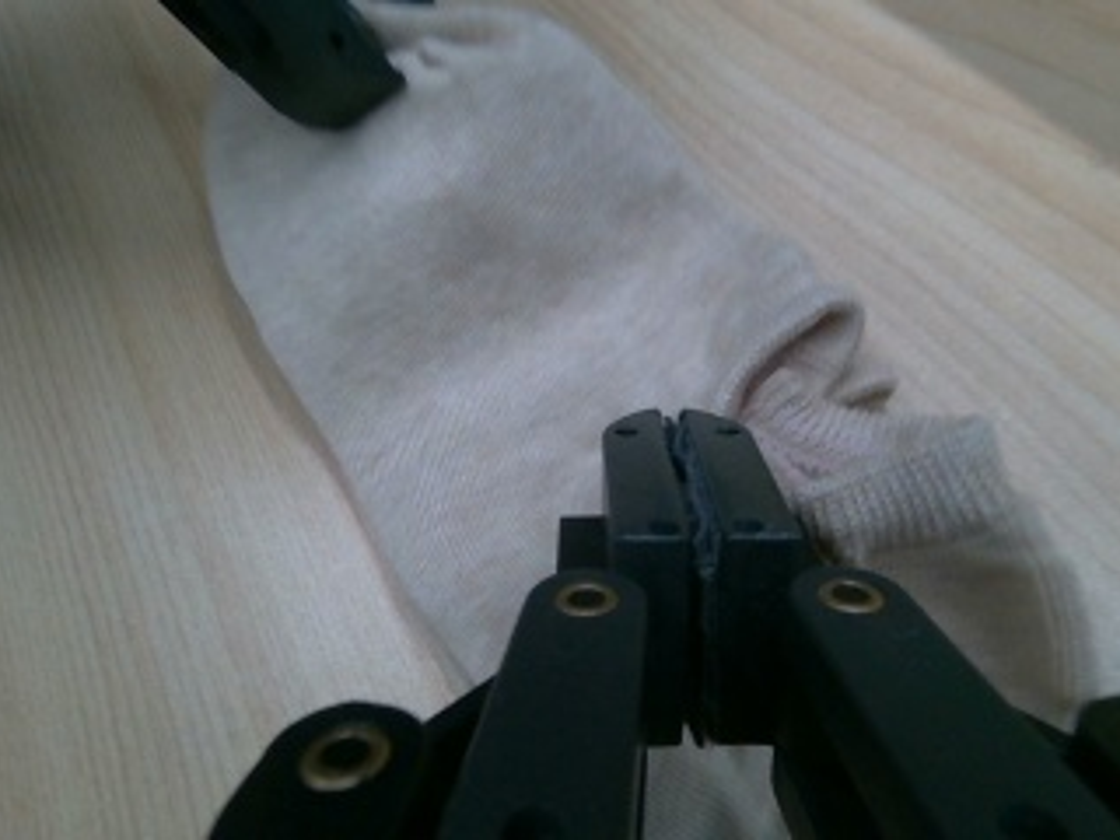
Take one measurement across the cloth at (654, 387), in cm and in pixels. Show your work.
Actual size: about 8.2 cm
Opposite edges: (421, 615), (797, 249)
Size in pixels = sqrt((797 - 421)^2 + (615 - 249)^2) = 525 px
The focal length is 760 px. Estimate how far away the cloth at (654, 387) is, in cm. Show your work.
Depth = focal length * actual size / size in pixels = 760 * 8.2 / 525 = 11.9 cm
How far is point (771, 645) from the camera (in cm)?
7.0
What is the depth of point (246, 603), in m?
0.129
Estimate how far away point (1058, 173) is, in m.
0.143
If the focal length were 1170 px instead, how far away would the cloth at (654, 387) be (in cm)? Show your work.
Depth = focal length * actual size / size in pixels = 1170 * 8.2 / 525 = 18.3 cm
